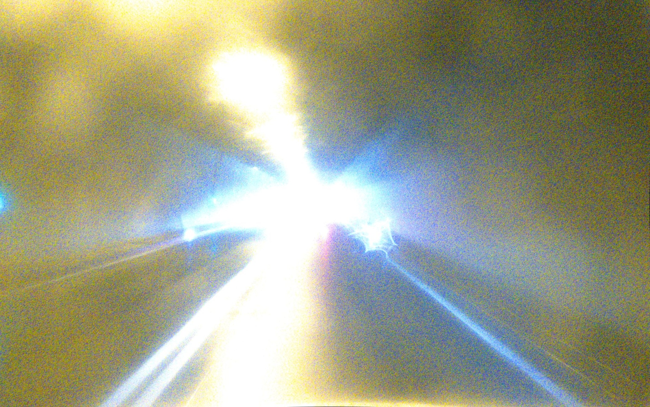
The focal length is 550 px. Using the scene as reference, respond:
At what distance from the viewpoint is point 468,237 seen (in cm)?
1301

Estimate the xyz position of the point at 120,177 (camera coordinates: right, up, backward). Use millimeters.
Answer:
(-6954, 722, -18079)

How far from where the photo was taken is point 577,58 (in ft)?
25.1

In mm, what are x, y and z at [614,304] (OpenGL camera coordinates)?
(3489, -1211, -6699)

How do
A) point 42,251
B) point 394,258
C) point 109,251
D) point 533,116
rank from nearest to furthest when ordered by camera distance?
1. point 533,116
2. point 42,251
3. point 394,258
4. point 109,251

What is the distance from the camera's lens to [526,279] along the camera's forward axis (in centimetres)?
930

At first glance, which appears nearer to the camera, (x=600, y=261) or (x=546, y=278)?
(x=600, y=261)

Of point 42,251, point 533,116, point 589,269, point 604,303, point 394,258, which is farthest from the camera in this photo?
point 394,258

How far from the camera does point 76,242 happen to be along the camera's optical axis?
14.6 meters

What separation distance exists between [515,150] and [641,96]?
410cm

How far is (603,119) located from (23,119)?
1183cm

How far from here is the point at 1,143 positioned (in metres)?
11.4

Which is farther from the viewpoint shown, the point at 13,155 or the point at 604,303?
the point at 13,155

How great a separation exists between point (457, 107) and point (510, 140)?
10.9ft

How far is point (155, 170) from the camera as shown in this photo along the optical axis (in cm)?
2255

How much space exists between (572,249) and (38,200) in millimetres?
11508

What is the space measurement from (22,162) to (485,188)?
1047cm

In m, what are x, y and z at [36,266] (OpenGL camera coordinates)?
(-6.62, -1.41, -12.30)

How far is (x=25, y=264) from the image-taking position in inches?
475

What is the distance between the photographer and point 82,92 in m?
14.3

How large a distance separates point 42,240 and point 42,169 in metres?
1.64

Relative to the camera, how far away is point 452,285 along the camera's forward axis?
8930mm
